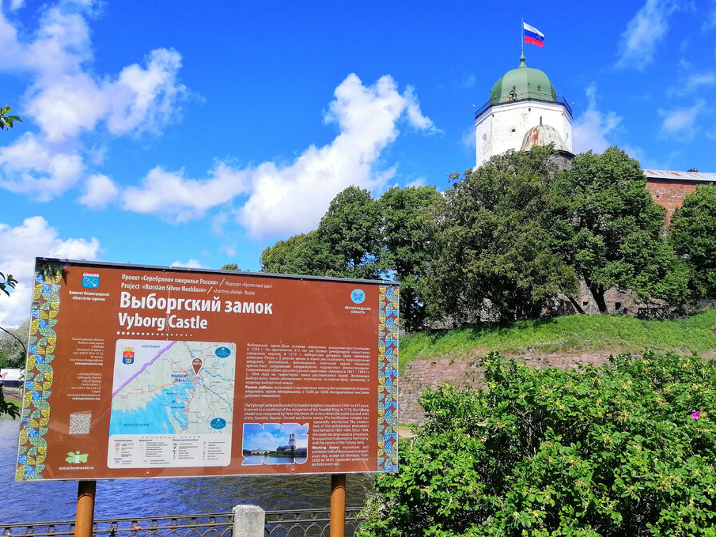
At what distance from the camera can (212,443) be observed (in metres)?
4.53

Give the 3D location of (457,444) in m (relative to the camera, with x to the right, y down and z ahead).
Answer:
(0.91, 1.59, 5.67)

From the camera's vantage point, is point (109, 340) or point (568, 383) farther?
point (568, 383)

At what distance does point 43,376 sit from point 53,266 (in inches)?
29.5

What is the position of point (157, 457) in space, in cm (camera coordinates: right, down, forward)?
(-139, 131, 442)

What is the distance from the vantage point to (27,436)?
164 inches

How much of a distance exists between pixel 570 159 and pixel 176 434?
4216 centimetres

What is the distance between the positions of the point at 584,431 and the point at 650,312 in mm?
29757

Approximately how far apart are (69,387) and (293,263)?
41122 mm

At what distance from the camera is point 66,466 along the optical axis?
4269 mm

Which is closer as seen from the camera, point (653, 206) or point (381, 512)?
point (381, 512)

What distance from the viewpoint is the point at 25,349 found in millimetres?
4338

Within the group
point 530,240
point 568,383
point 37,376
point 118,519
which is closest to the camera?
point 37,376

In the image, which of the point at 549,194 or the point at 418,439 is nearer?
the point at 418,439

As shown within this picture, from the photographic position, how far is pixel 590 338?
2790cm

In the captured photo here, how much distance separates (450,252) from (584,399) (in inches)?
1031

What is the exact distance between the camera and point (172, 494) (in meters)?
18.8

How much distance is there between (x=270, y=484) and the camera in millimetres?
20814

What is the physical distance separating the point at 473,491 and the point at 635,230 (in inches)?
1167

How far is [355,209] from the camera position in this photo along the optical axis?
4215 cm

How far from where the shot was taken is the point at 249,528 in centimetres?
816

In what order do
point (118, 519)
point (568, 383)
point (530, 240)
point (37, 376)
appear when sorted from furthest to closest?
point (530, 240), point (118, 519), point (568, 383), point (37, 376)

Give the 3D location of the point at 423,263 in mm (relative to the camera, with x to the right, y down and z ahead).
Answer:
(4241, -313, 40208)
